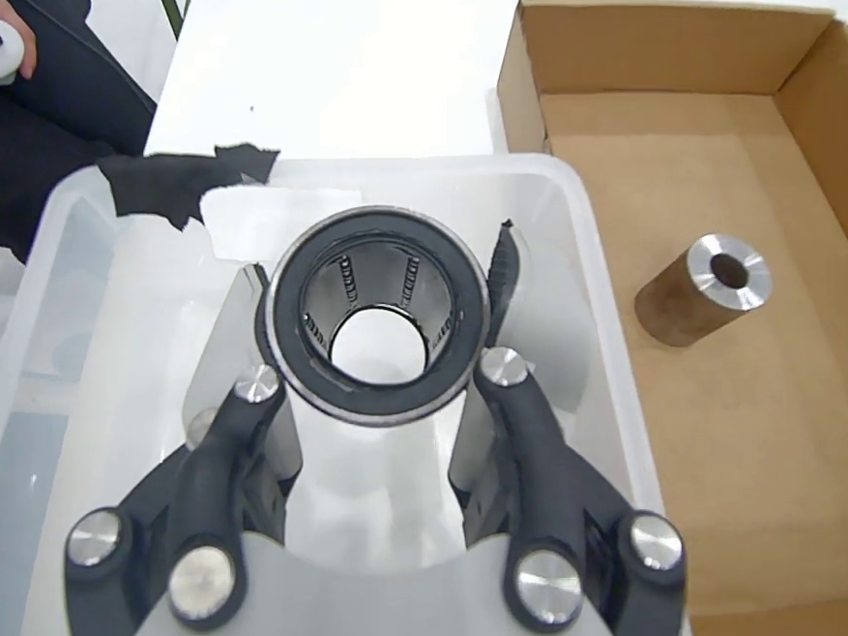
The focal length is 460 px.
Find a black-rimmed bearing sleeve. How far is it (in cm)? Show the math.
Location: (375, 407)
Endpoints: (334, 417), (416, 213)
Size in pixels = √((416 − 334)² + (417 − 213)²) = 220 px
True size ≈ 5.0 cm
Distance = focal length × true size / size in pixels = 460 × 5.0 / 220 = 10.5 cm
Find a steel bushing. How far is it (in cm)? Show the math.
Location: (703, 301)
Endpoints: (639, 321), (760, 255)
Size in pixels = √((760 − 639)² + (321 − 255)²) = 138 px
True size ≈ 6.2 cm
Distance = focal length × true size / size in pixels = 460 × 6.2 / 138 = 20.7 cm
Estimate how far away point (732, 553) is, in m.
0.190
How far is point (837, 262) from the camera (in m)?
0.257
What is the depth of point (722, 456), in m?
0.209
